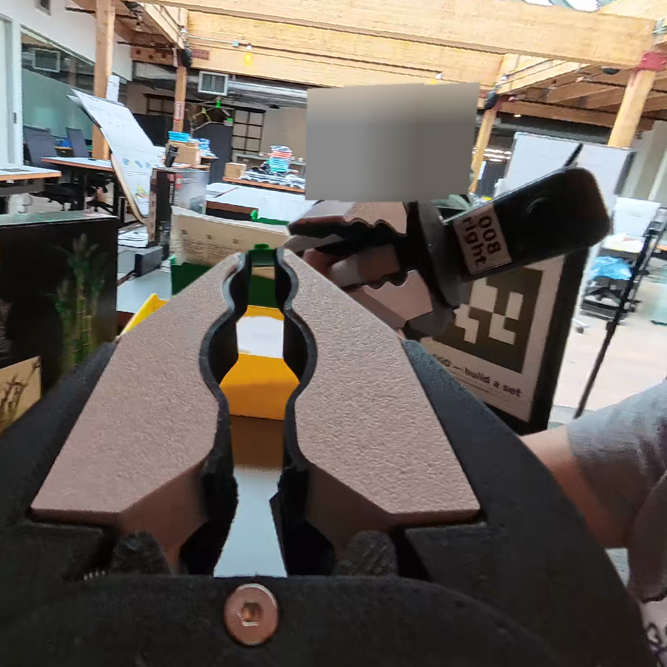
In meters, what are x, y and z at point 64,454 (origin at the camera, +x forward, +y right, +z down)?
(0.068, -0.043, 0.019)

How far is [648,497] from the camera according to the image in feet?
1.375

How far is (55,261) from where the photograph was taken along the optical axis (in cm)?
43.7

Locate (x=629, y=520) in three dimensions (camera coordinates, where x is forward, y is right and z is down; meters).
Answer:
(0.438, 0.237, 0.149)

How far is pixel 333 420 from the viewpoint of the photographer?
80 millimetres

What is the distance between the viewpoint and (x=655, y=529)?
412 millimetres

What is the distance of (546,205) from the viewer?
271 millimetres

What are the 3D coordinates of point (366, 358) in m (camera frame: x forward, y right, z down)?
(0.093, 0.005, 0.004)

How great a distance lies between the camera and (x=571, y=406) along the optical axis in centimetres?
277.9

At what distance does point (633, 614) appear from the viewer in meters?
0.063

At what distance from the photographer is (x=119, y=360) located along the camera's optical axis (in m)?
0.086

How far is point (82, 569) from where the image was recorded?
5.7 centimetres
